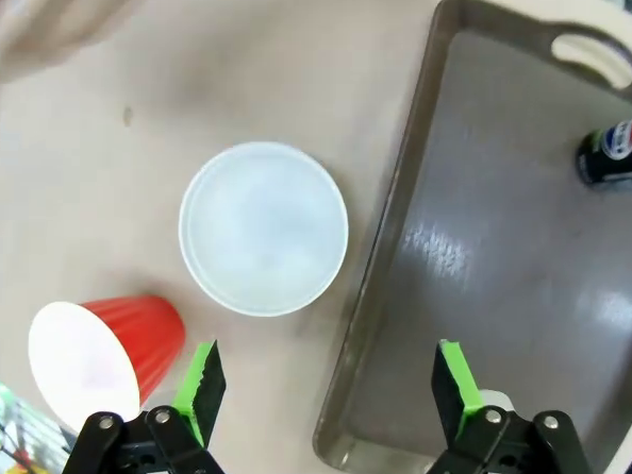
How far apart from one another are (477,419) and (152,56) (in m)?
0.347

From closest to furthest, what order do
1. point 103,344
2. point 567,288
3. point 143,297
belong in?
point 103,344, point 567,288, point 143,297

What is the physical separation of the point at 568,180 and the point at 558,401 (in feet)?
0.613

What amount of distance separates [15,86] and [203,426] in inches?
17.39

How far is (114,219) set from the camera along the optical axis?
30.9 centimetres

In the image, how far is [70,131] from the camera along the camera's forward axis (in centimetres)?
31.1

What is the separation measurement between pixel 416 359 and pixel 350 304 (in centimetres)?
6.8

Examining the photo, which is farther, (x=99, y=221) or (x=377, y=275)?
(x=99, y=221)

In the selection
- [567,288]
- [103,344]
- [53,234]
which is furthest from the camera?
[53,234]

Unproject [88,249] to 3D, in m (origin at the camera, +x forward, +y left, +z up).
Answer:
(0.316, 0.211, -0.010)

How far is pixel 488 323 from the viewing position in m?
0.270

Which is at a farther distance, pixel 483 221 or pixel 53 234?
pixel 53 234

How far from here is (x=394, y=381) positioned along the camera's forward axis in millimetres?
284

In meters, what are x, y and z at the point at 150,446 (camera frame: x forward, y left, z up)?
(0.084, 0.043, -0.055)

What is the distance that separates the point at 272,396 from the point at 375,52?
28.7cm

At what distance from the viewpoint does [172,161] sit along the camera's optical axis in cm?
29.7

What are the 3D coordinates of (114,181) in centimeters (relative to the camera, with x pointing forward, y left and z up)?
(30.7, 17.8, 5.0)

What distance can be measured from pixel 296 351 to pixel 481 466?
231 mm

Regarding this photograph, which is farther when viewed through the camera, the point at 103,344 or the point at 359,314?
the point at 359,314

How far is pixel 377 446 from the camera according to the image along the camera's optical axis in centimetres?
28.9

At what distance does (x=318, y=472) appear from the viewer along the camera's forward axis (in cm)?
30.1

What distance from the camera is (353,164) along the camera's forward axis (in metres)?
0.278

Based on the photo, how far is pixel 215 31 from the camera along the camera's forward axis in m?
0.285
